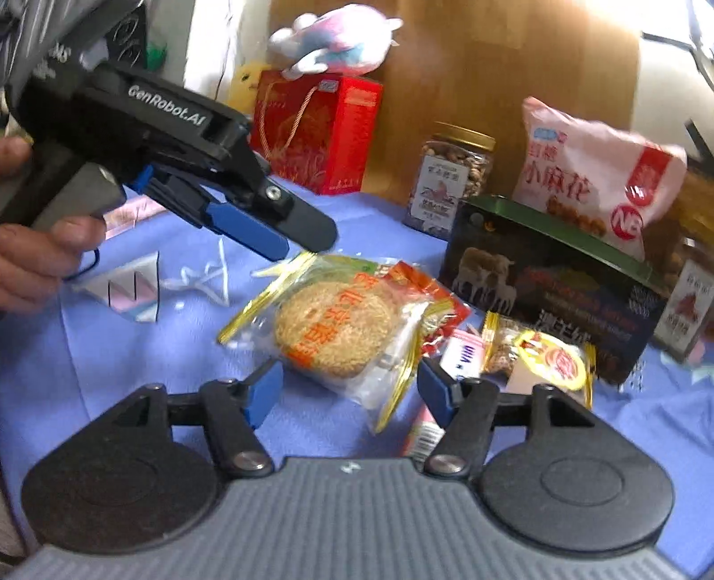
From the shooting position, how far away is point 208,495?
0.045m

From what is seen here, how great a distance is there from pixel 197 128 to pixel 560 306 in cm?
23.6

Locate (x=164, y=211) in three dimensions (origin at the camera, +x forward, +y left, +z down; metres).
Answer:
(0.335, 0.216, -0.092)

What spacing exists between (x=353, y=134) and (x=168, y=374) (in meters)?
0.444

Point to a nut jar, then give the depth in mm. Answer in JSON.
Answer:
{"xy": [451, 178], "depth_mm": 371}

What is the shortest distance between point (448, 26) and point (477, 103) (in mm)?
142

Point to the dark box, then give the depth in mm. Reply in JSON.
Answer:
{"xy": [549, 290], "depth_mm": 205}

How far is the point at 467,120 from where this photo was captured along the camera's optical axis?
1.347 feet

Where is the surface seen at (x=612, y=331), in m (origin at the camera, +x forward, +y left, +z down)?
(0.177, -0.181, 0.028)

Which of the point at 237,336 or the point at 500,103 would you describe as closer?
the point at 237,336

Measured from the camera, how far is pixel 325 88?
431mm

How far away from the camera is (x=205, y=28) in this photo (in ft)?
1.965

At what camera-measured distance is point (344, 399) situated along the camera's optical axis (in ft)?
0.546

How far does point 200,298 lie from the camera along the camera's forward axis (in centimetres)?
21.7

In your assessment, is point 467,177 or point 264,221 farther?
point 467,177

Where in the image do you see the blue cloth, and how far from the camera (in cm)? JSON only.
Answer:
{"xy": [112, 357], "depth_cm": 15.8}

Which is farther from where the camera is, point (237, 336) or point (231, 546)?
point (237, 336)

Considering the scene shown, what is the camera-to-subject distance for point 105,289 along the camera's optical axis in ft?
0.677

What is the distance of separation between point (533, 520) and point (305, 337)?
13.4cm

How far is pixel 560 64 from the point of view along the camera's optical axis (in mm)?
297
